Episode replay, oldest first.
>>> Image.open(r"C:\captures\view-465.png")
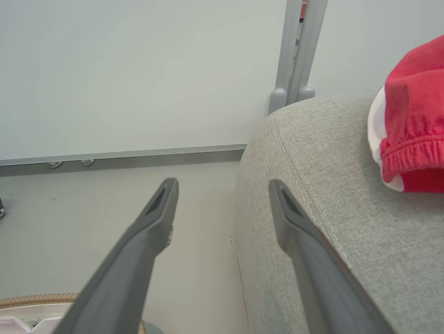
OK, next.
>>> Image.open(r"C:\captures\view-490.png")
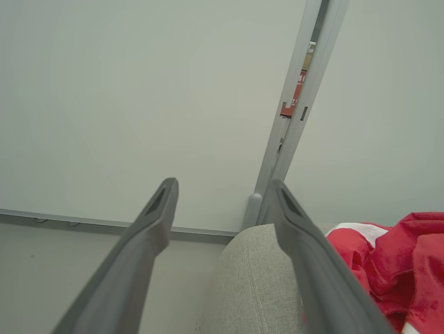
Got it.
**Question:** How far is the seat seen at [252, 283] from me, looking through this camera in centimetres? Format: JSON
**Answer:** {"value_cm": 30.7}

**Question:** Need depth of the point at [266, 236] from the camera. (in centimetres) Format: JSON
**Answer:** {"value_cm": 37.7}

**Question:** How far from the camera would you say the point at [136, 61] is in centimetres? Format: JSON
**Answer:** {"value_cm": 48.6}

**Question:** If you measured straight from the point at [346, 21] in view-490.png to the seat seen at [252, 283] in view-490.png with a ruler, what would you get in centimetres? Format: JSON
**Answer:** {"value_cm": 54.6}

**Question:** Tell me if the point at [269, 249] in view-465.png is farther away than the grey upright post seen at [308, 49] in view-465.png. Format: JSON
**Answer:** {"value": false}

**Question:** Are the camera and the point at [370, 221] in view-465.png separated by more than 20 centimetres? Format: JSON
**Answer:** {"value": false}

